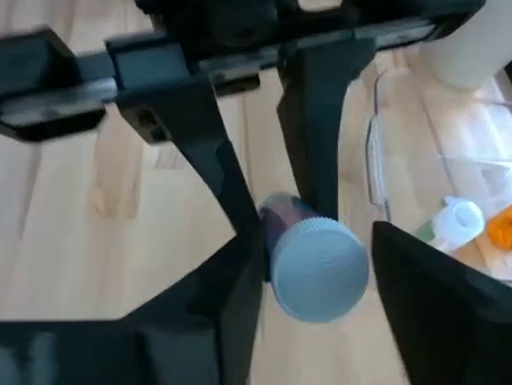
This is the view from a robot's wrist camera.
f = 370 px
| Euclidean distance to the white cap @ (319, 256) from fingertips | 14 mm |
